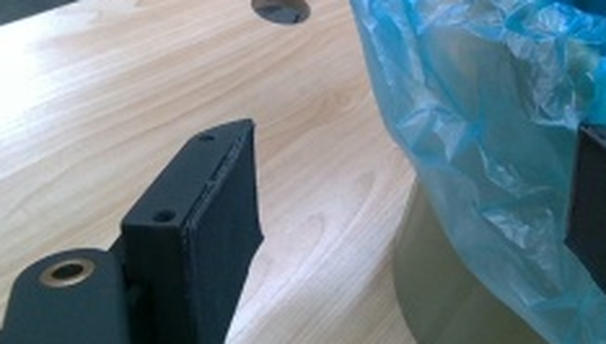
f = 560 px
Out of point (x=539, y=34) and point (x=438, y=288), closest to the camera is point (x=539, y=34).
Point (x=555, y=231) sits 0.129m from the camera.
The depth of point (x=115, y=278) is 0.068m.
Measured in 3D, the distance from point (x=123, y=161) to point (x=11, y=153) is 0.058m.
